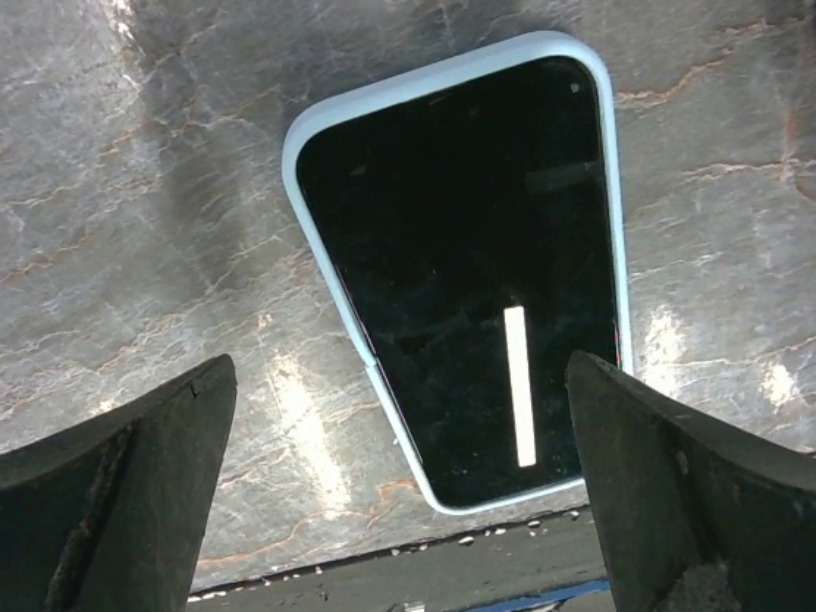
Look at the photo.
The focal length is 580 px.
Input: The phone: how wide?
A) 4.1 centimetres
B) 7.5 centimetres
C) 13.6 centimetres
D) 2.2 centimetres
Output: B
